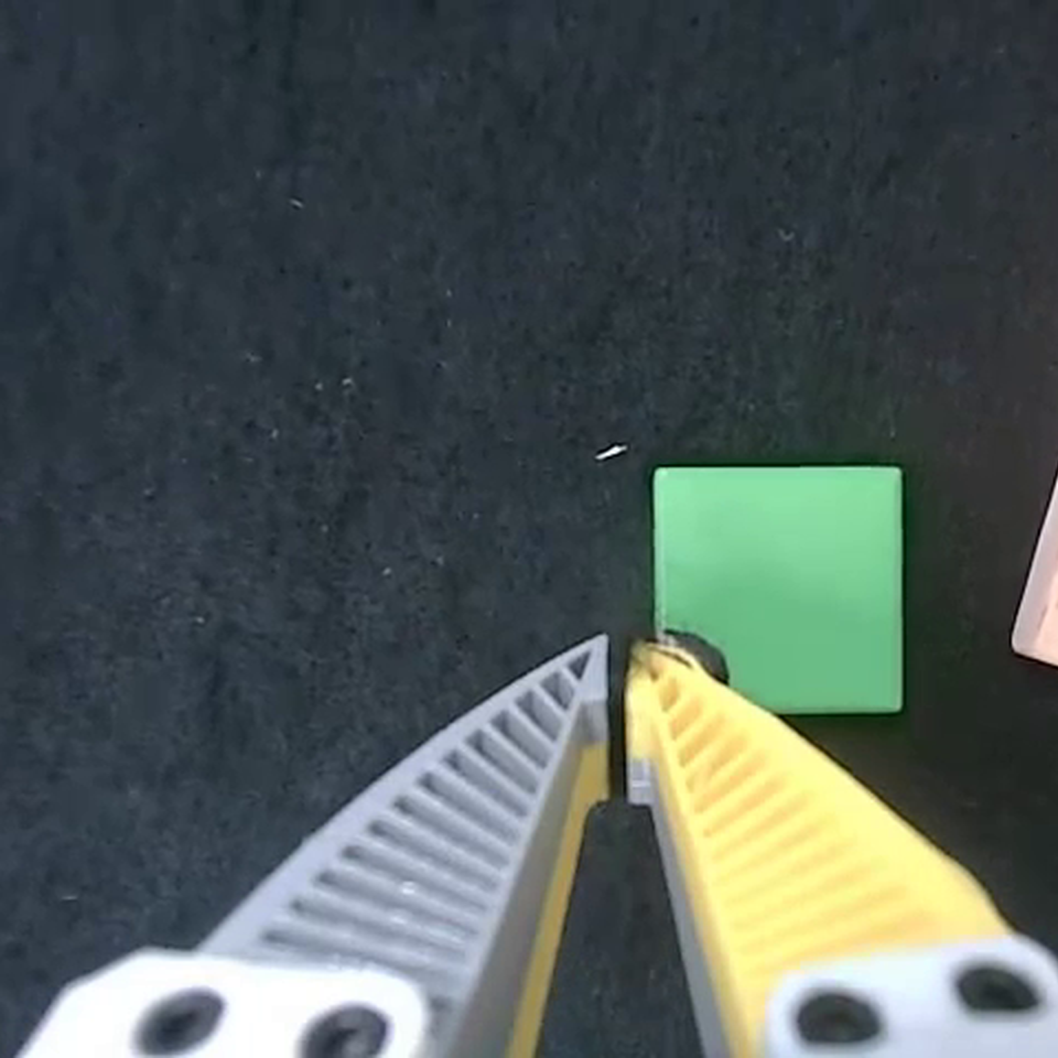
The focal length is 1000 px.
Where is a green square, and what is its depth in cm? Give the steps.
Position in the image: (779, 583)
Endpoints: (655, 590), (902, 590)
Span in pixels = 902 - 655 = 247 px
Real span: about 3.5 cm
Depth = focal length * real span / span in pixels = 1000 * 3.5 / 247 = 14.2 cm
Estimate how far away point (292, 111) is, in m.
0.15
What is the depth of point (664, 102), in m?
0.15
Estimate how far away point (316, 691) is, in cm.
15.1
